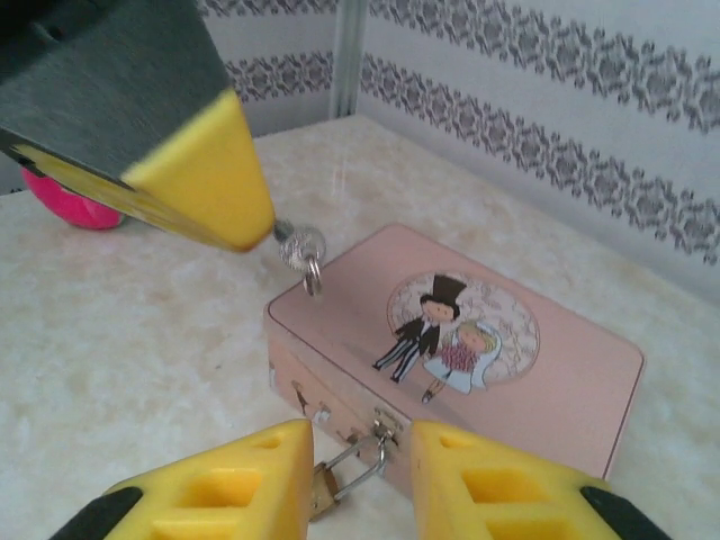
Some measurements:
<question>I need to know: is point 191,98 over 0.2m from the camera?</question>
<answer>No.</answer>
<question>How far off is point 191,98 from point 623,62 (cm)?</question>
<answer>Roughly 59.3cm.</answer>
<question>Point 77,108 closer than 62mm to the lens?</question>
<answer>No.</answer>
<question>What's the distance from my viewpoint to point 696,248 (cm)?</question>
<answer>Roughly 53.9cm.</answer>
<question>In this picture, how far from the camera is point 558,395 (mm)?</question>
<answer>Roughly 295mm.</answer>
